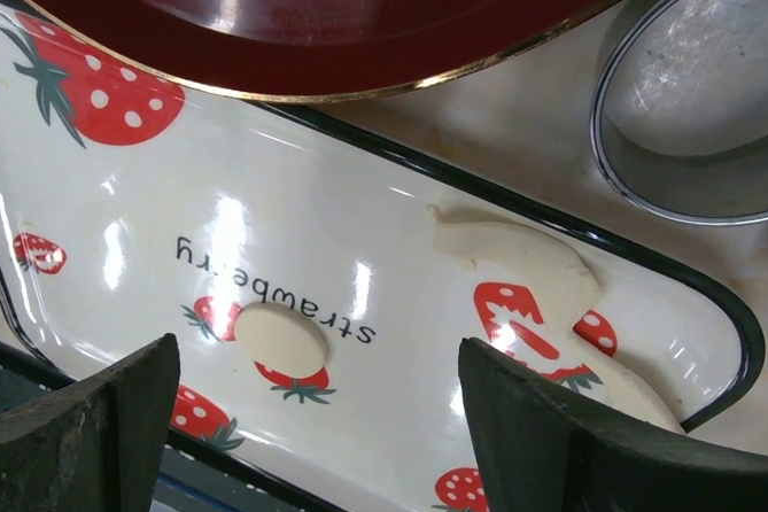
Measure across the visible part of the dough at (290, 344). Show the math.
Physical span ≈ 5.1 cm
Edges: (238, 318), (325, 361)
Apparent span = √((325 - 238)² + (361 - 318)²) = 97 px
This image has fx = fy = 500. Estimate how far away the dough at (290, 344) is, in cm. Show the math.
Depth = focal length × physical span / apparent span = 500 × 5.1 / 97 = 26.3 cm
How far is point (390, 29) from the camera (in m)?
0.15
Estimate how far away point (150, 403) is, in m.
0.12
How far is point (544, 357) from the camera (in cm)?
20.8
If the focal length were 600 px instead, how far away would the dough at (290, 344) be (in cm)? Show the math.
Depth = focal length × physical span / apparent span = 600 × 5.1 / 97 = 31.5 cm
